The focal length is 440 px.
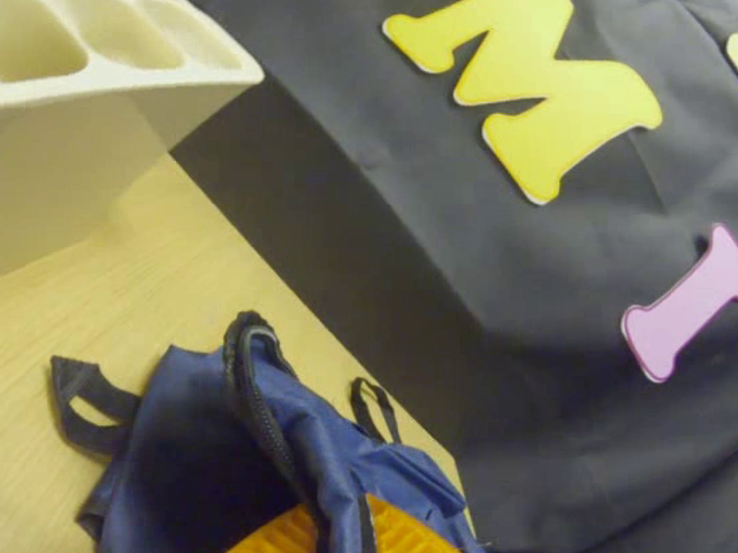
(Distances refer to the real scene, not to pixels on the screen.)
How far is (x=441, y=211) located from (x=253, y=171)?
0.870 ft

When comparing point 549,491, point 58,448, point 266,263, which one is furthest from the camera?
point 549,491

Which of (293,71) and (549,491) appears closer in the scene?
(293,71)

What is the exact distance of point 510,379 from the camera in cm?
63.6

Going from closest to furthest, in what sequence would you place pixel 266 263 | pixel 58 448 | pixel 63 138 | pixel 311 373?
pixel 63 138 → pixel 58 448 → pixel 311 373 → pixel 266 263

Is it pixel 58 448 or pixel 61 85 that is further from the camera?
pixel 58 448

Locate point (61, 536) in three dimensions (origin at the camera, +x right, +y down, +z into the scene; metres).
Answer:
(-0.147, 0.137, 0.127)

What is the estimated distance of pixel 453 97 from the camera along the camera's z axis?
55.5cm

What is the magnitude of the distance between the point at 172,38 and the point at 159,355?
0.863 ft

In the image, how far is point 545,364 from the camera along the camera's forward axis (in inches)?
24.63

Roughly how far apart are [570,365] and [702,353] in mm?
301

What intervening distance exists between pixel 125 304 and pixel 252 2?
1.764ft

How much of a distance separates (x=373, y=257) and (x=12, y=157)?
499 millimetres

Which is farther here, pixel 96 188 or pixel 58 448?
pixel 96 188

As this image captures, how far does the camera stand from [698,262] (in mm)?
594

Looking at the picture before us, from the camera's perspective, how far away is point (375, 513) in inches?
4.60

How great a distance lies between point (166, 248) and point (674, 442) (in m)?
0.937

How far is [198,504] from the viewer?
17.0 centimetres

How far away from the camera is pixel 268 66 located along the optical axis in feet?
1.737

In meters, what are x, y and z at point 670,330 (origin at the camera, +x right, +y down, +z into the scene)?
(0.525, 0.093, 0.610)

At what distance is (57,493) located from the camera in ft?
0.473

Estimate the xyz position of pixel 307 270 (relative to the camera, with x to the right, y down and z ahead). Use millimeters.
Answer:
(-86, -10, 595)

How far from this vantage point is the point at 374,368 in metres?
0.636
